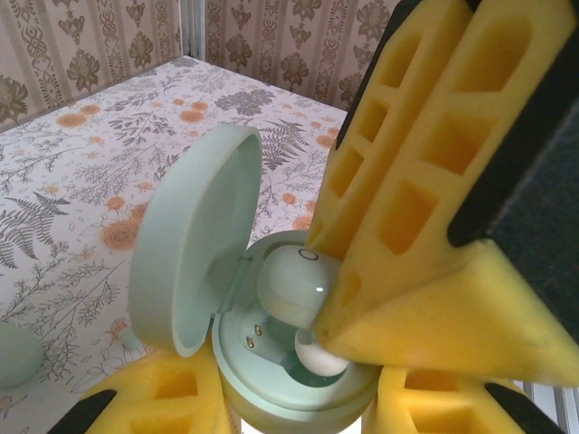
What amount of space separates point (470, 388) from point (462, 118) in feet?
0.149

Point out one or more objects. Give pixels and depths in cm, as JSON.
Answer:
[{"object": "open case", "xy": [264, 354], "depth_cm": 7.3}]

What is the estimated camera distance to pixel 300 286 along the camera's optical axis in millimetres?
65

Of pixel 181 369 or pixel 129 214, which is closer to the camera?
pixel 181 369

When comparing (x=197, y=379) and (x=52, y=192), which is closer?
(x=197, y=379)

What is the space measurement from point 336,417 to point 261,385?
0.049ft

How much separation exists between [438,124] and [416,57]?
0.059 feet

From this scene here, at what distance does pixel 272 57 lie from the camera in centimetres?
77.8

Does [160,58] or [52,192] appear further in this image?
[160,58]

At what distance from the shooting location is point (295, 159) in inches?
22.01

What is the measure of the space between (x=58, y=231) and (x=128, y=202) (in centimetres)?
8.1

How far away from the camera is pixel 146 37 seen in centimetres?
71.3

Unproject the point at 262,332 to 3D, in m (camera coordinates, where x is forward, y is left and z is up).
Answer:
(0.077, 0.007, -0.025)

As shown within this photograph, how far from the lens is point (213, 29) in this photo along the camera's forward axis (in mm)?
800

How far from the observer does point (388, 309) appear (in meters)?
0.048

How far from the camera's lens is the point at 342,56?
0.712 m

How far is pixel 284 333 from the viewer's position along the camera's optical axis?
78 millimetres

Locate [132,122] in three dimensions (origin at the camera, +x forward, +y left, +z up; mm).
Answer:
(563, 257, 153)
